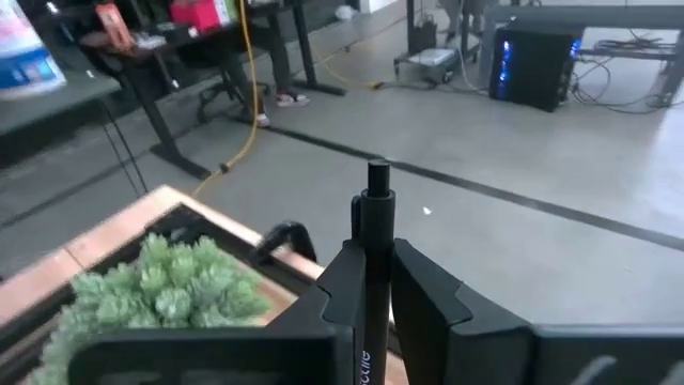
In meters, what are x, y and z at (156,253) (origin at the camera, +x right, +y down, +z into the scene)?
(-0.144, 0.046, 0.259)

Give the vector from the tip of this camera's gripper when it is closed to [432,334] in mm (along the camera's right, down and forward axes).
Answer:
(5, 8, -43)

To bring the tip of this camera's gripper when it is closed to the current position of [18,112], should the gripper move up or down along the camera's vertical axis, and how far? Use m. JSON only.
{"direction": "up", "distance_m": 0.149}

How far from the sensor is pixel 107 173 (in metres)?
2.354

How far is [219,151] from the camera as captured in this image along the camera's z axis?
240.9 centimetres

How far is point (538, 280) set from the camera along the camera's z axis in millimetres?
1328

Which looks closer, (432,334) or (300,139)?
(432,334)

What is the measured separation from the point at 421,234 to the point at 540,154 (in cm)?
93.5

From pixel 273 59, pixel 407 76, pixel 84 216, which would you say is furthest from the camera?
pixel 407 76

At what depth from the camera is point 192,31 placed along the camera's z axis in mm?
1905

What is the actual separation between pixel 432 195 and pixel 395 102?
1.134 metres

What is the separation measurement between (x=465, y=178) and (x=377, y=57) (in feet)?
6.800

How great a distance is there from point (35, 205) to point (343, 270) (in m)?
2.845

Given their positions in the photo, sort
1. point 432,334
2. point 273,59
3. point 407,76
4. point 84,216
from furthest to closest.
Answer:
point 407,76 > point 273,59 > point 84,216 > point 432,334

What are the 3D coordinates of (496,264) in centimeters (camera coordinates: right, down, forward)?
(60.2, 29.0, 140.9)

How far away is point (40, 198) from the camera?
86.93 inches

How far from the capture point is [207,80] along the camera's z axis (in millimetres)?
3316

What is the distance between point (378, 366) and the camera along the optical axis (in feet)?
0.345

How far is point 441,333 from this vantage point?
6.2cm

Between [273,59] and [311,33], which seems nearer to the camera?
[273,59]

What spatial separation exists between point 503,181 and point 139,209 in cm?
170.8

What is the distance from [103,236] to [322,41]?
398.3cm

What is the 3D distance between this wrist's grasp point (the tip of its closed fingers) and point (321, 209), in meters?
1.695

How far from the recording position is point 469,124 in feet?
7.497

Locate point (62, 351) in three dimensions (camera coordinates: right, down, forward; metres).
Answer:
(-0.184, 0.102, 0.221)

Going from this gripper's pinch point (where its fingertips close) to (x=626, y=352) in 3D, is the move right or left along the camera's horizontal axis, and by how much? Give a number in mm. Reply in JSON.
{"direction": "right", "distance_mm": 18}

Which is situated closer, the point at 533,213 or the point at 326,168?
the point at 533,213
